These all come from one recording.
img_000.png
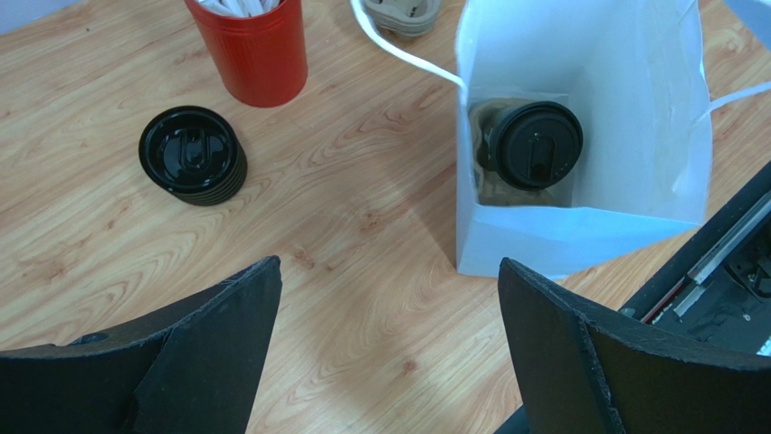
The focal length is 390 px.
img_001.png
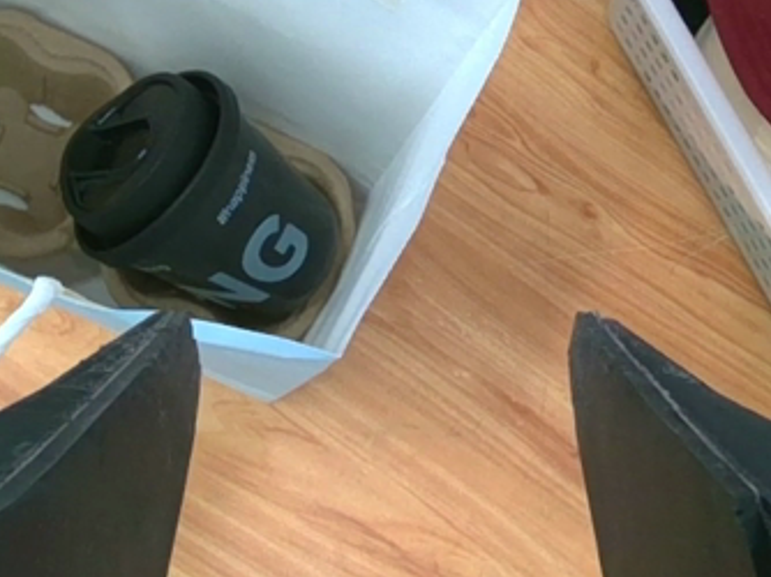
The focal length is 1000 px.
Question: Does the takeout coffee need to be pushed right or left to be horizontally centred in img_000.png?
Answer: left

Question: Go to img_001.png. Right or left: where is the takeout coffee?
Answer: left

